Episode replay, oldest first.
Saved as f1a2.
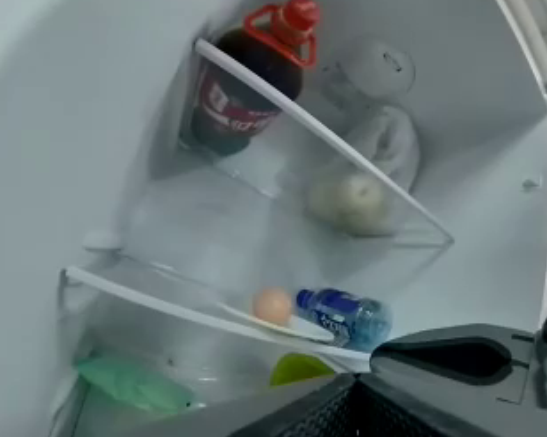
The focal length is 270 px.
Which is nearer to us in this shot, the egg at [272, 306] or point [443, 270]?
egg at [272, 306]
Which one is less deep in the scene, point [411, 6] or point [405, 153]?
point [411, 6]
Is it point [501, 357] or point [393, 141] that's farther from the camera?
point [393, 141]
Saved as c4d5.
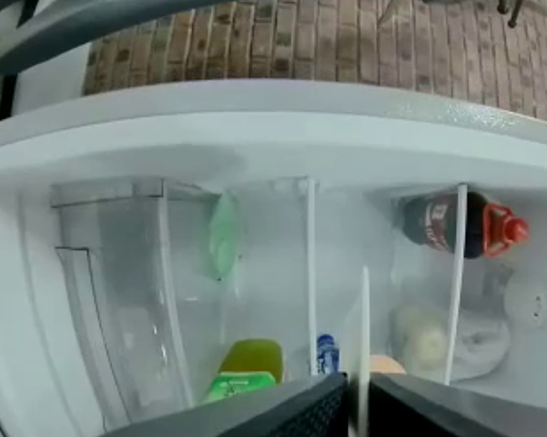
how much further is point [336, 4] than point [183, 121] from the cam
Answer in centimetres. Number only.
51.8
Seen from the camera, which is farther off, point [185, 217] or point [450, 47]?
point [450, 47]
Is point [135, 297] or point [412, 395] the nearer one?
point [412, 395]
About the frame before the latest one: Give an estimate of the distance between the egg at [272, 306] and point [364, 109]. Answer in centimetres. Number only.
38.5
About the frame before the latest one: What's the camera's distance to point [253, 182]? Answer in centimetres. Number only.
52.6
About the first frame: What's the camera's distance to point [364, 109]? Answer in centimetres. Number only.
45.9
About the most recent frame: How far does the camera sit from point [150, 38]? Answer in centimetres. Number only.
73.2
